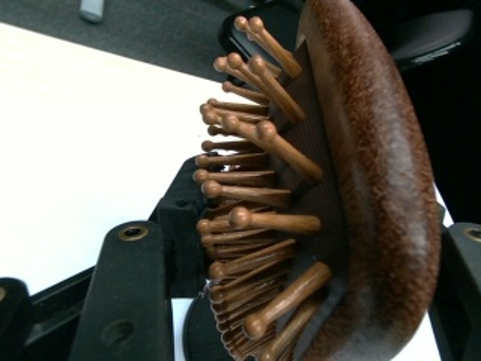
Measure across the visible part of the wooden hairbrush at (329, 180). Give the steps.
Physical size: about 5.0 cm
Edge pixels: (202, 188), (432, 174)
Apparent size = sqrt((432 - 202)^2 + (188 - 174)^2) = 230 px
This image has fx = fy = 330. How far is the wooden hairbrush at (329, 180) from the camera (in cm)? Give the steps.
Distance = focal length * physical size / apparent size = 330 * 5.0 / 230 = 7.2 cm
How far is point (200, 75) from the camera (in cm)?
132.9
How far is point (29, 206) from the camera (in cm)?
20.8
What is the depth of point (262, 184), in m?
0.088
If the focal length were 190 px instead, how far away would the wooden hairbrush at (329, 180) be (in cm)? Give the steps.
Distance = focal length * physical size / apparent size = 190 * 5.0 / 230 = 4.1 cm
